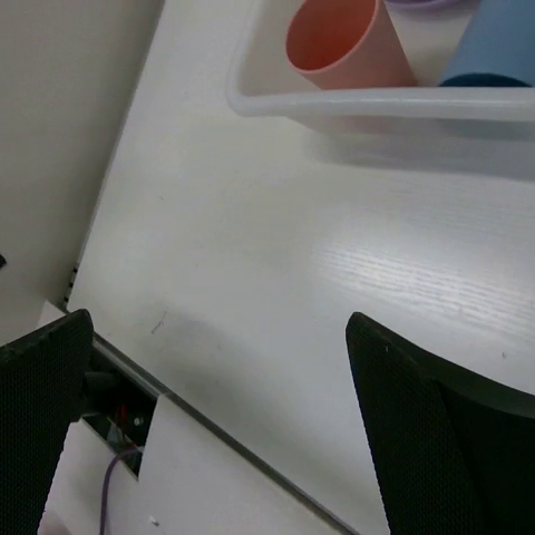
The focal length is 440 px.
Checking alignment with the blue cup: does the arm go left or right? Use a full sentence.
The side of the gripper that the blue cup is on is the right.

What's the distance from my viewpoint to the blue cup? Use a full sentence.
The blue cup appears at a camera distance of 30.8 centimetres.

